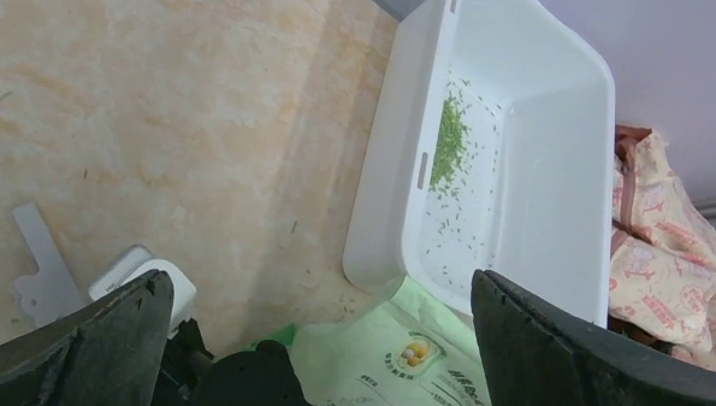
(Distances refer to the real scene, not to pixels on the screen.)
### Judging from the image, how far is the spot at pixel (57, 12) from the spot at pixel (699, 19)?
715 millimetres

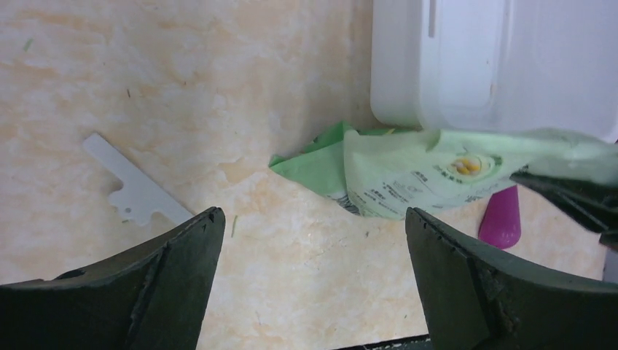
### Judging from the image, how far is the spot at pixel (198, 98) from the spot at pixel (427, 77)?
236 millimetres

